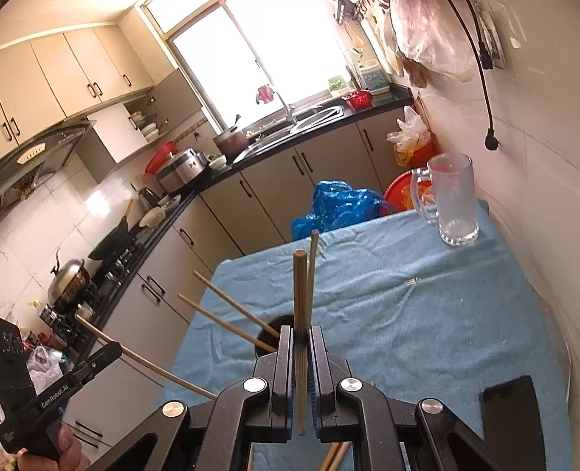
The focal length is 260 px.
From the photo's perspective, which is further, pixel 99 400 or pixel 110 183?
pixel 110 183

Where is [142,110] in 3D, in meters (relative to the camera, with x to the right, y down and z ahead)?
(-1.254, -1.112, 1.800)

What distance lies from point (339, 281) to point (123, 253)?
129.2 centimetres

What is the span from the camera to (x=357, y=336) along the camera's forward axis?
37.0cm

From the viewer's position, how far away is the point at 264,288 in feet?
1.870

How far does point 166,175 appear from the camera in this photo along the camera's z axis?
1590 mm

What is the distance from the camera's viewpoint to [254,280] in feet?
2.008

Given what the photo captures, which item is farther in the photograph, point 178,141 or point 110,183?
point 178,141

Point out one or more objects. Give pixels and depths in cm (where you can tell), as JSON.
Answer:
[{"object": "glass mug", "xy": [454, 202]}, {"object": "blue towel", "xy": [407, 312], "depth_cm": 35.9}, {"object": "cup", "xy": [274, 328]}]

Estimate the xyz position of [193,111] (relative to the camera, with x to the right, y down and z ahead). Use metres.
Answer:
(-0.774, -1.017, 1.840)

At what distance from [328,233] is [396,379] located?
39.1 cm

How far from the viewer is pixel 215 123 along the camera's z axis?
1945 millimetres

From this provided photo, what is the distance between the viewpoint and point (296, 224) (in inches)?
36.68

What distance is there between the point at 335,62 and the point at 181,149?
142.1cm

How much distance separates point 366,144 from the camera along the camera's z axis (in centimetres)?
132.6

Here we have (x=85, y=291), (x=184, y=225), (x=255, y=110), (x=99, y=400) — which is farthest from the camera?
(x=255, y=110)

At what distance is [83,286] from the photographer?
0.958 meters

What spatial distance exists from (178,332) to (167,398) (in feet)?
2.805
